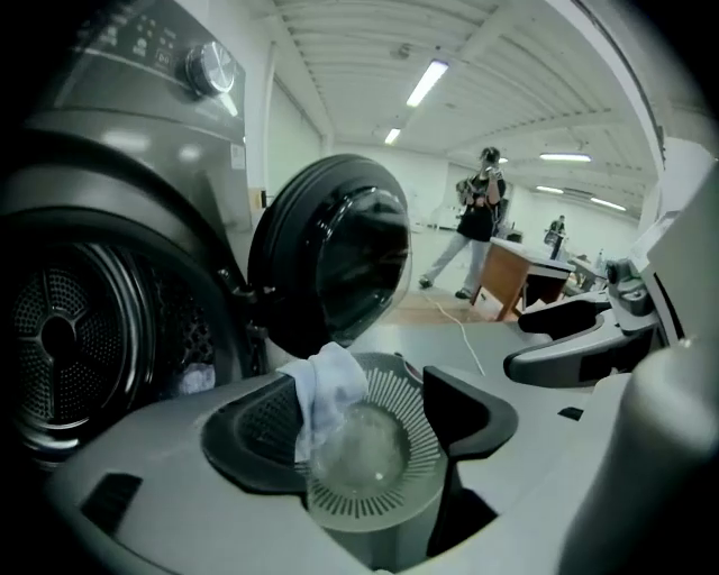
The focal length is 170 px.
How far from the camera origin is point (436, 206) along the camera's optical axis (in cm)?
541.7

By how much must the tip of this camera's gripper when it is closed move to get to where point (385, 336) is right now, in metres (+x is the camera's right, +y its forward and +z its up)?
(0.098, 0.705, -0.193)

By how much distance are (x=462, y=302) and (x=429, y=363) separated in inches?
35.36

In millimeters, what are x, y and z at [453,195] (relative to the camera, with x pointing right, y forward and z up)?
(3175, 5240, 3252)

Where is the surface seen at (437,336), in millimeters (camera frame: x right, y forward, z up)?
(381, 826, -259)

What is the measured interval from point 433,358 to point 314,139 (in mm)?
4874

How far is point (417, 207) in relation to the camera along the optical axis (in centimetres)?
545.9

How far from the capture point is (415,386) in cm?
37.1

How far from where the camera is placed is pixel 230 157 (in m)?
0.148

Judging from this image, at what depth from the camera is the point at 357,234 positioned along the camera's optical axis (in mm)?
294

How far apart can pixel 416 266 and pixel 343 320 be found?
7.548ft

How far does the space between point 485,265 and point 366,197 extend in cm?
126.4

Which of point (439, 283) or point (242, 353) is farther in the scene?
point (439, 283)

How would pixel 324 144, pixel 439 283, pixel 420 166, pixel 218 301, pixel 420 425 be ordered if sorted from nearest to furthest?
pixel 218 301 → pixel 420 425 → pixel 439 283 → pixel 324 144 → pixel 420 166

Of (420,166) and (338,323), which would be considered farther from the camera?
(420,166)

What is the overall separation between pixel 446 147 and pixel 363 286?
6059mm

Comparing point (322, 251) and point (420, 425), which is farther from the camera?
point (420, 425)

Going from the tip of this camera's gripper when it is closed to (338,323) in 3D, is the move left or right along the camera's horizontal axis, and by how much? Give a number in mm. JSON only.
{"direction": "left", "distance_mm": 56}

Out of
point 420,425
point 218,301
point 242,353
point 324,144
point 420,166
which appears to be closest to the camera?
point 218,301

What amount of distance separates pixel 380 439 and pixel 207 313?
0.567 m

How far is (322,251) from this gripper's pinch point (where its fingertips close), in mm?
175

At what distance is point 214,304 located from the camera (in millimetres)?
172

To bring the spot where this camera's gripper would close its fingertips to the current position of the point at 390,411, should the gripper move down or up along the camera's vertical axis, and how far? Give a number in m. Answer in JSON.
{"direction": "down", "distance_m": 0.346}

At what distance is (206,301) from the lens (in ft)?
0.530

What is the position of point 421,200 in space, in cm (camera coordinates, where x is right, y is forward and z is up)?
(198.7, 534.0, 299.3)

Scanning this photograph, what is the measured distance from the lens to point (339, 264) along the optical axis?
28.1 cm

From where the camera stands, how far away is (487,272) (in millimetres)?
1121
